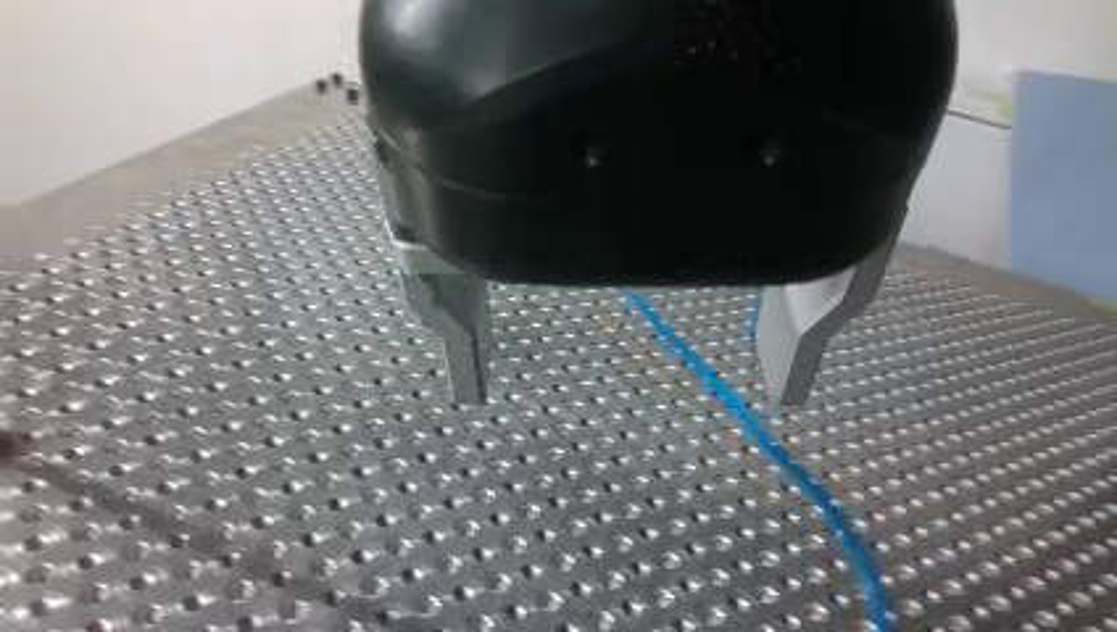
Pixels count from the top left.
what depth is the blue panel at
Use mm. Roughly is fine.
approx. 940 mm
